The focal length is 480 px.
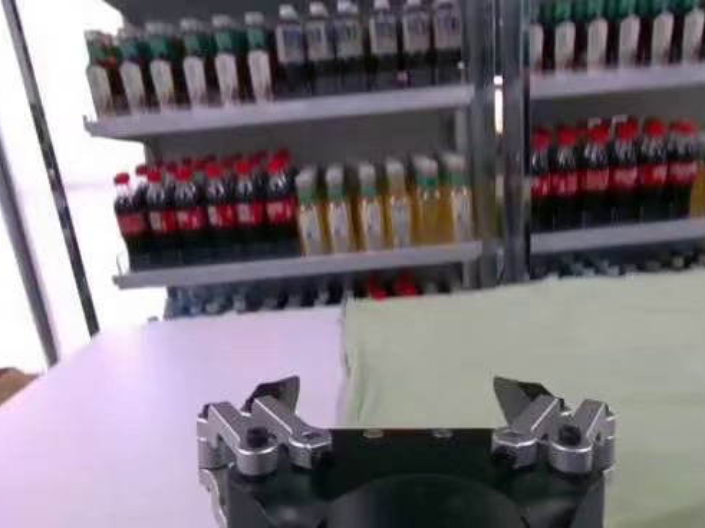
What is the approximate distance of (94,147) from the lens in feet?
5.663

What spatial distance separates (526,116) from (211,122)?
0.696 metres

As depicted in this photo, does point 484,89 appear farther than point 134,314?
No

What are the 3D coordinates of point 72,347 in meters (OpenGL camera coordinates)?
(-1.169, -0.351, -2.005)

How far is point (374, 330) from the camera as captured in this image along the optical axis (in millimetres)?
534

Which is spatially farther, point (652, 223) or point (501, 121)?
point (652, 223)

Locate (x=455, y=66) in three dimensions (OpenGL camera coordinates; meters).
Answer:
(0.242, 0.459, -1.099)

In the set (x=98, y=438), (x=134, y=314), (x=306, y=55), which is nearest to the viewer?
(x=98, y=438)

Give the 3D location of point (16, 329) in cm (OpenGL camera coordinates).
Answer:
(-139.2, -27.1, -199.6)

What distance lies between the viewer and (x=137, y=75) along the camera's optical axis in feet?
3.601

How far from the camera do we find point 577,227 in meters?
1.148

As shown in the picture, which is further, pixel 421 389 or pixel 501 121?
pixel 501 121

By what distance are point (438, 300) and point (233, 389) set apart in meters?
0.280

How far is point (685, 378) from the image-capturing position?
0.387 meters

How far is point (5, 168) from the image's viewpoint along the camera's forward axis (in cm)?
179.6

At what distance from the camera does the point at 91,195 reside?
5.835 feet

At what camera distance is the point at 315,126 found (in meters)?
1.414

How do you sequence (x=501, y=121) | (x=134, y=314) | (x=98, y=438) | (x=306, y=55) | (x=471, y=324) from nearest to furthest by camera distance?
(x=98, y=438) < (x=471, y=324) < (x=501, y=121) < (x=306, y=55) < (x=134, y=314)

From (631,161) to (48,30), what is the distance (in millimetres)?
1839

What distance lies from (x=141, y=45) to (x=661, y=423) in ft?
3.943

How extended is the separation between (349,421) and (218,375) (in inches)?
6.45

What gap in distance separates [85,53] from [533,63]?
102.4 cm

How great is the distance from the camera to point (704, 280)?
58.3cm
